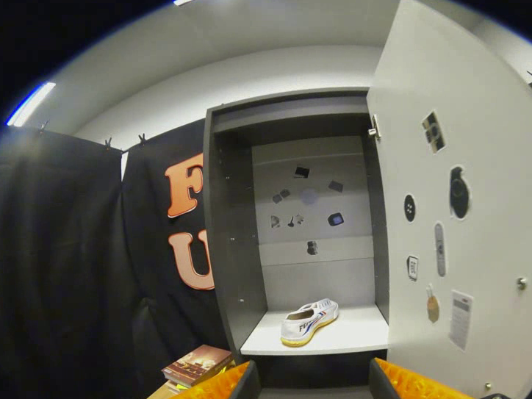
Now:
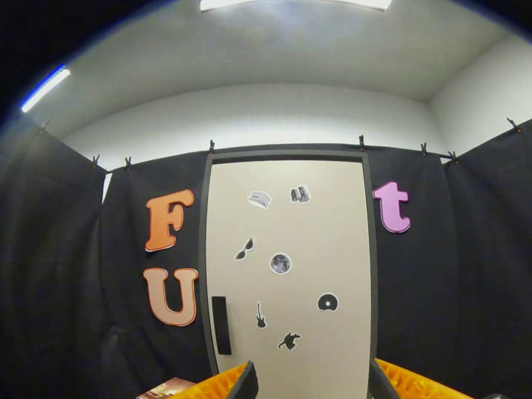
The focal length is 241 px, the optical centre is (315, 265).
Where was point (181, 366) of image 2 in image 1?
[212, 332]
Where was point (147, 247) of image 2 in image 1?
[169, 214]
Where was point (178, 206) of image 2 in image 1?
[196, 169]
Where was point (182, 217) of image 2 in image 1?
[203, 177]
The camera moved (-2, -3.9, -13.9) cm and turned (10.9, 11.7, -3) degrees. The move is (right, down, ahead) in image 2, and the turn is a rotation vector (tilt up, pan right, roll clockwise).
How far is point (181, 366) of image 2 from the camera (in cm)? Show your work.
Same point in image 1: (212, 332)
Lens distortion: too large to triangulate
Estimated depth ≈ 91.1 cm
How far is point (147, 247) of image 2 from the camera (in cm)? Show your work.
Same point in image 1: (169, 214)
Lens distortion: too large to triangulate
Estimated depth ≈ 95.3 cm
